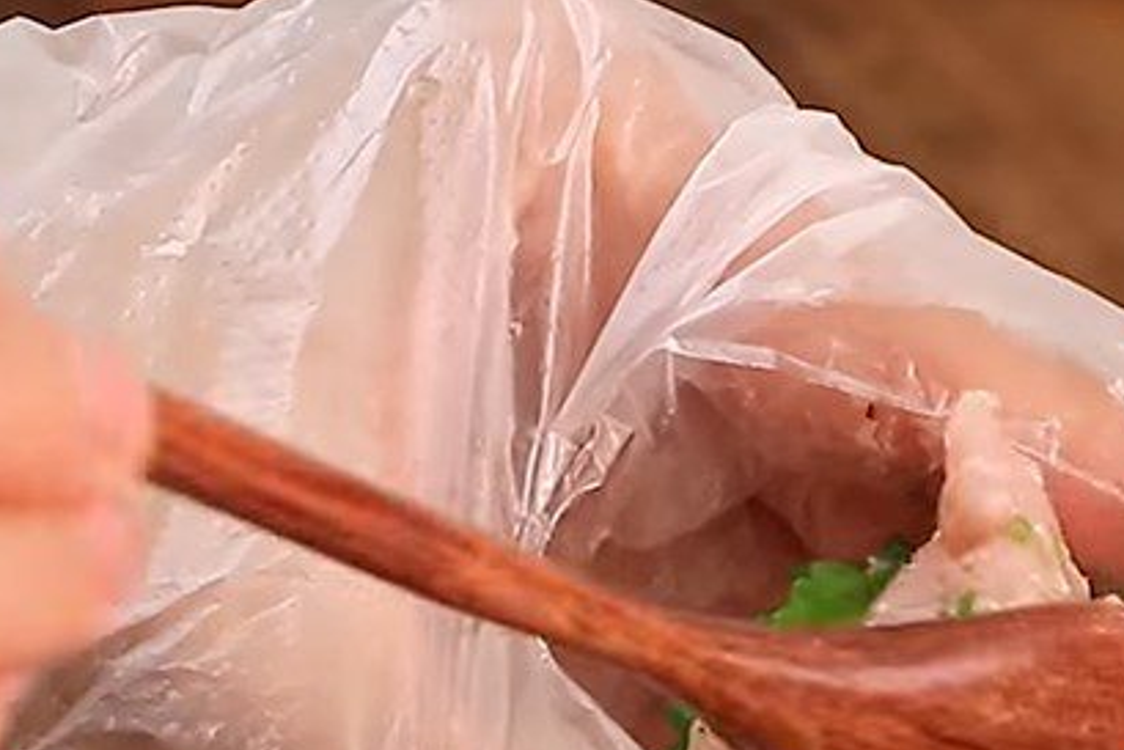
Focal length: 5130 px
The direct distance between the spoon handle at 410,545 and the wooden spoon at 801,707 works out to 2 inches.
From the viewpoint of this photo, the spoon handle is 18 inches away.
